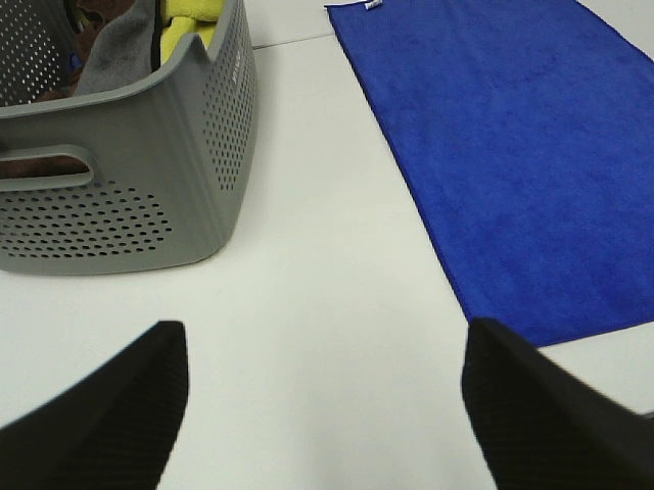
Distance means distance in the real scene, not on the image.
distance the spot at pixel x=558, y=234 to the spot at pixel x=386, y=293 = 6.4 in
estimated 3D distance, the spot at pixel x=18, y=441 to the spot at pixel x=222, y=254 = 15.9 in
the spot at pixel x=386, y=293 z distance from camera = 16.7 in
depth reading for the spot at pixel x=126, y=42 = 19.0 in
